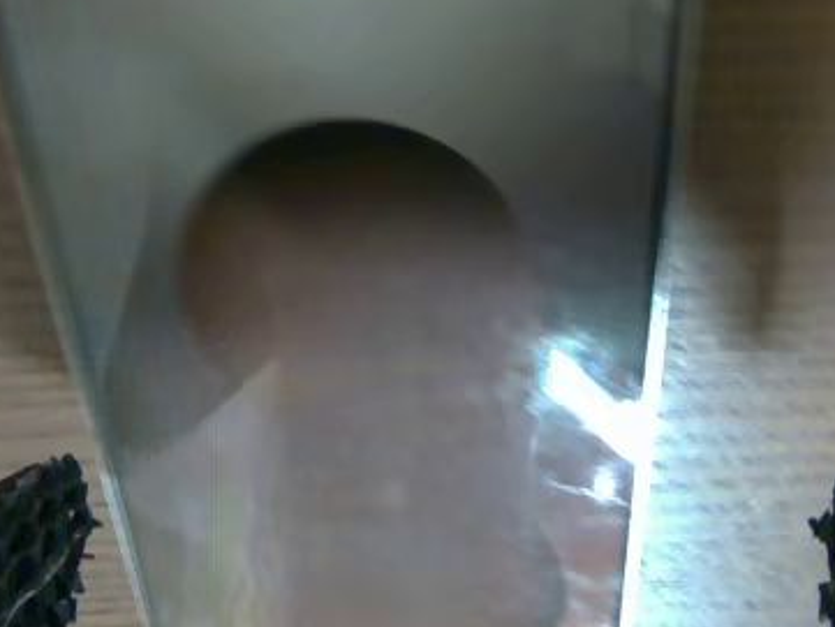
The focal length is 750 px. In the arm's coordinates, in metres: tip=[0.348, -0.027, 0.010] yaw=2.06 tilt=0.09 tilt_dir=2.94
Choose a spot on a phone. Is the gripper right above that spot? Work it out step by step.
Phone: pixel (350, 248)
Going straight down, the gripper lands at: (457, 420)
Error right in the picture ~ -0.015 m
Error up in the picture ~ 0.029 m
Picture right, in the arm's axes = (cos(yaw), sin(yaw)) = (cos(2.06), sin(2.06)) = (-0.470, 0.883)
Picture up, in the arm's axes = (-sin(yaw), cos(yaw)) = (-0.883, -0.470)
Move = error right * picture right + error up * picture up = -0.015 * (-0.470, 0.883) + 0.029 * (-0.883, -0.470) = (-0.019, -0.027) m
Target = tip + move = (0.348, -0.027) + (-0.019, -0.027) = (0.329, -0.054) m
Length of the move = sqrt((-0.019)**2 + (-0.027)**2) = 0.033 m
Lined up (within 0.02 m)? 0.033 >= 0.02, so no
